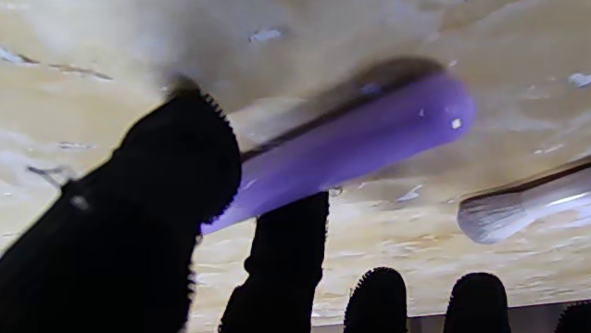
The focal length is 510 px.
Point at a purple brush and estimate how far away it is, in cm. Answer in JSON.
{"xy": [418, 117], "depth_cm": 10.9}
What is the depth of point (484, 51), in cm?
10.3
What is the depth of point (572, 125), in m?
0.137
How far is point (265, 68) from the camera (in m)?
0.103
